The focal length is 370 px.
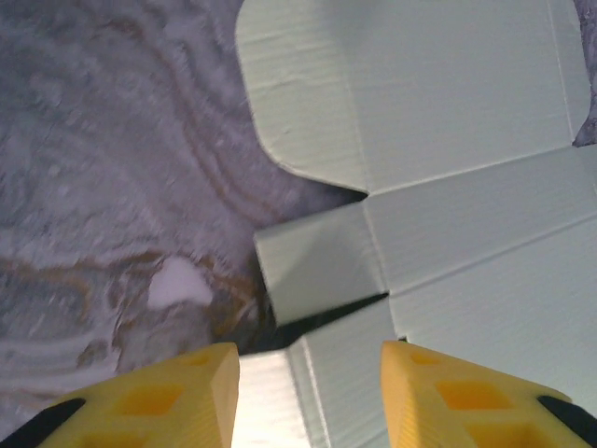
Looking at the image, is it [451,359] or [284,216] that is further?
[284,216]

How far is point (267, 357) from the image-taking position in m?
0.121

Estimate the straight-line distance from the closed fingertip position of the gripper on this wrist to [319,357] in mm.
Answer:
35

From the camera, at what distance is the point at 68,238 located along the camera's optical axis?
0.383ft

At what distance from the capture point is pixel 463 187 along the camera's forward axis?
181 millimetres

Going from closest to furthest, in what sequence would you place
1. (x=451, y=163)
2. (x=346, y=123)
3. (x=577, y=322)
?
(x=346, y=123) → (x=451, y=163) → (x=577, y=322)

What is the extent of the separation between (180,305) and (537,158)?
201 millimetres

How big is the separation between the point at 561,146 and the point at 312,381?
0.652 feet

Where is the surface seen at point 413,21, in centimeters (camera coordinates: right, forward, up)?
(5.3, 17.4, 9.7)

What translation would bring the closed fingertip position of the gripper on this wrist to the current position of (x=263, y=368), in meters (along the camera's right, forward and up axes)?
(-0.015, 0.029, -0.013)

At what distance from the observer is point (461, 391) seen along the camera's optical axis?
70 mm

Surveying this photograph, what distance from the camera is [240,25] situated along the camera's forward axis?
141 millimetres

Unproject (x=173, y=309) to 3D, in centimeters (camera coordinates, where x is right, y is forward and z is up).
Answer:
(-4.6, 12.8, -3.0)

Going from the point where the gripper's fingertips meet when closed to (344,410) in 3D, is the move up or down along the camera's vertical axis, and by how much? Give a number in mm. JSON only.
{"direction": "down", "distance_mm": 30}

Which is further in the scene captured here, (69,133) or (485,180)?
(485,180)

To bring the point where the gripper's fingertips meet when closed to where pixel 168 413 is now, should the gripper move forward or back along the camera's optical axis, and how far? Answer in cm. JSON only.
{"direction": "back", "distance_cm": 3.3}

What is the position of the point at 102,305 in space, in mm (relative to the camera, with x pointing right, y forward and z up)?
(-66, 119, -27)

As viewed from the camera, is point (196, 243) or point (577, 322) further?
point (577, 322)

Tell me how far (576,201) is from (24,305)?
26.9 centimetres

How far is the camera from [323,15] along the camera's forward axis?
0.510 ft

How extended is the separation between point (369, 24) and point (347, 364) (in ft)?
0.476

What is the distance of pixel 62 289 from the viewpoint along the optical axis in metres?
0.115

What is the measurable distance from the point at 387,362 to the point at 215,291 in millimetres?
71

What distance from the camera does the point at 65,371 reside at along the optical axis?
0.377 ft

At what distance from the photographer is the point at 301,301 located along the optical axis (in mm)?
146

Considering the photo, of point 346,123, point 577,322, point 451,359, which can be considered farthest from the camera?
point 577,322

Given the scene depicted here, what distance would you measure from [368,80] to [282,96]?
43mm
